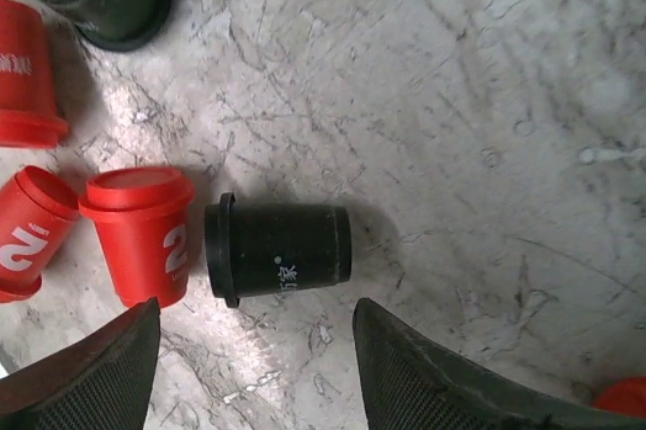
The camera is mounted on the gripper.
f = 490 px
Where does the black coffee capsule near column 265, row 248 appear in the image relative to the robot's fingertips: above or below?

Above.

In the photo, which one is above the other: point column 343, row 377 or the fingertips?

The fingertips.

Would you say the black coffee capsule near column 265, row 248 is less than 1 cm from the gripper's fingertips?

No.

